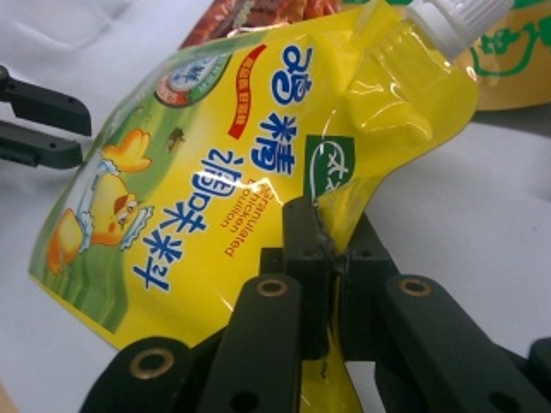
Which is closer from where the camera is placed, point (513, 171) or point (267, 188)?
point (267, 188)

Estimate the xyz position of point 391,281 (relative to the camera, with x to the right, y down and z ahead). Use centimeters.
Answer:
(2.2, 1.4, 7.1)

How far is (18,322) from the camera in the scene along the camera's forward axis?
7.39 inches

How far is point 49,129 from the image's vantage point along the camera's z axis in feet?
0.762

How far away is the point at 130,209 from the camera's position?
145mm

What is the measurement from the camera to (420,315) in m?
0.061

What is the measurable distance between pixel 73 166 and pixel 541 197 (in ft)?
0.720

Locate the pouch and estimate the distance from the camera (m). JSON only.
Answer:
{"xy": [207, 188], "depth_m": 0.126}

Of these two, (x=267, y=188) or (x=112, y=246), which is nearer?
(x=267, y=188)

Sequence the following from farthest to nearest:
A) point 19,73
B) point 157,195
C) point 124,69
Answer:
1. point 19,73
2. point 124,69
3. point 157,195

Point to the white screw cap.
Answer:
(457, 21)

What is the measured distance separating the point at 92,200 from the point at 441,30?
0.485 ft

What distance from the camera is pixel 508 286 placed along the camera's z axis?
128 mm

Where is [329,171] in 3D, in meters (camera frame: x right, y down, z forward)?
(0.015, -0.010, 0.106)

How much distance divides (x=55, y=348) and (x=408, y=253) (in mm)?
163

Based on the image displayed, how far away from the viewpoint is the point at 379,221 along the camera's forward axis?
0.154m

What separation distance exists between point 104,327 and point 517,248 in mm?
163

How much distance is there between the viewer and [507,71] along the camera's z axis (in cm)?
15.4

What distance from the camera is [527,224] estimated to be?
135 mm
